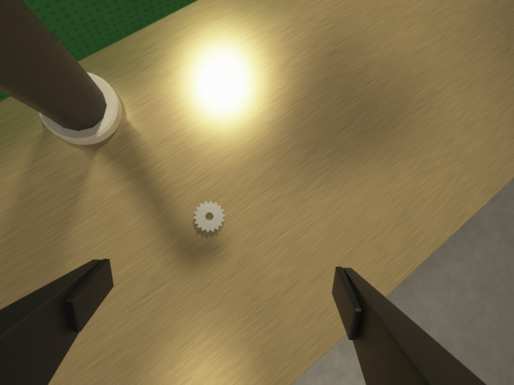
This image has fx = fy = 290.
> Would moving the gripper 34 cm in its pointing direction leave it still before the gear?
no
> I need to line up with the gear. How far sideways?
5.0 cm to the left
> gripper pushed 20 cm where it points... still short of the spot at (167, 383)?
no
